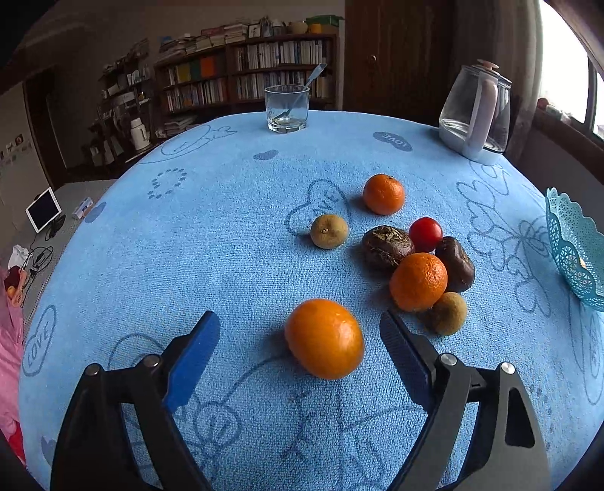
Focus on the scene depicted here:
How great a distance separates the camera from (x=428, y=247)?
16.3cm

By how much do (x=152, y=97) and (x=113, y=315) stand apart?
8.006 feet

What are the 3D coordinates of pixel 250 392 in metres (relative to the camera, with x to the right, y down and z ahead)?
(-0.027, 0.077, 0.106)

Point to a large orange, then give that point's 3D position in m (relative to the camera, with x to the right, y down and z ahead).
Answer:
[324,338], at (0.011, 0.040, 0.099)

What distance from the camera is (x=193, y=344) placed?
7.9 centimetres

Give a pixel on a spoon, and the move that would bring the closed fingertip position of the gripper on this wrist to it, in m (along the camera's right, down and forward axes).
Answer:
(286, 113), offset (-0.021, -0.257, 0.202)

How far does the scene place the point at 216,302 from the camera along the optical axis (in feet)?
0.471

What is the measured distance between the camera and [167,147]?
316mm

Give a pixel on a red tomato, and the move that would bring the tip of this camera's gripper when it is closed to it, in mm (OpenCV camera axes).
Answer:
(426, 234), offset (99, -46, 32)

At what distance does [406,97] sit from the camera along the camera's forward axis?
1.396 metres

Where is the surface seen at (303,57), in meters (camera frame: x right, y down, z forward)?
(0.030, -1.377, 1.246)

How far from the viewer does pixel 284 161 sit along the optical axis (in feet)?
0.858

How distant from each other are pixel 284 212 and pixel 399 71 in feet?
6.127

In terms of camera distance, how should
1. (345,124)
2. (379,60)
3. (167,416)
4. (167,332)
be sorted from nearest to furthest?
(167,416)
(167,332)
(345,124)
(379,60)

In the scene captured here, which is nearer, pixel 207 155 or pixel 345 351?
pixel 345 351

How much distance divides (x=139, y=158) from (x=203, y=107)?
31.02 inches

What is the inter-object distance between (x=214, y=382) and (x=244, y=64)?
6.548 ft

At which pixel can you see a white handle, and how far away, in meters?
[476, 113], 0.235 meters

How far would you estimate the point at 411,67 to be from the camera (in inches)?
47.24

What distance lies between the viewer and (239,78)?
144.6 centimetres

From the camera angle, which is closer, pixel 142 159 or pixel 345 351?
pixel 345 351
